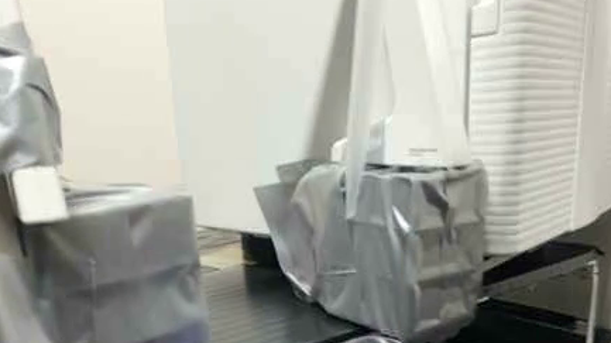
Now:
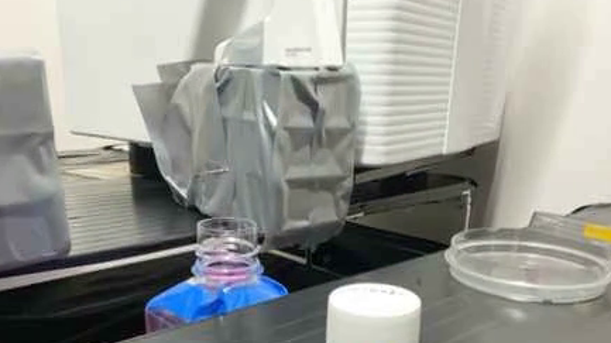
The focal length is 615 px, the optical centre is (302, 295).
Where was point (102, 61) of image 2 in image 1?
[218, 159]
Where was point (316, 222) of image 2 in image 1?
[447, 319]
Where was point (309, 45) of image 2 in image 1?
[435, 146]
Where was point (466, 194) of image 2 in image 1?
[592, 264]
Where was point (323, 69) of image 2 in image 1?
[451, 169]
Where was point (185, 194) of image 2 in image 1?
[308, 290]
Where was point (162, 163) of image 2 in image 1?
[282, 258]
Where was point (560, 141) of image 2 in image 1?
out of view
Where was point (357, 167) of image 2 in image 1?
[485, 256]
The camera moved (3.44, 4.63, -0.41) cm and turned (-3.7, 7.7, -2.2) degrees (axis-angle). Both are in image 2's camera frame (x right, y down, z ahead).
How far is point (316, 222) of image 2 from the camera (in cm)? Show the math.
Same point in image 1: (447, 319)
Lens distortion: small
Without the rotation = (447, 319) rotated by (3.7, -7.7, 2.2) degrees = (362, 283)
Parallax in y = 283 - 222 = 61 px
Pixels from centre = 283 - 295 = -12 px
Depth = (focal length * move down - pixels from centre * move ahead) / parallax = (615 * 4.63 - (-12) * (-0.41)) / 61 = (2847.45 - 4.92) / 61 = 2842.53 / 61 = 46.6 cm
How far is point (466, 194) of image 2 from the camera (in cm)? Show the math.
Same point in image 1: (592, 264)
Lens distortion: small
Without the rotation = (592, 264) rotated by (3.7, -7.7, 2.2) degrees = (499, 236)
Parallax in y = 236 - 194 = 42 px
Pixels from centre = 236 - 295 = -59 px
Depth = (focal length * move down - pixels from centre * move ahead) / parallax = (615 * 4.63 - (-59) * (-0.41)) / 42 = (2847.45 - 24.19) / 42 = 2823.26 / 42 = 67.2 cm
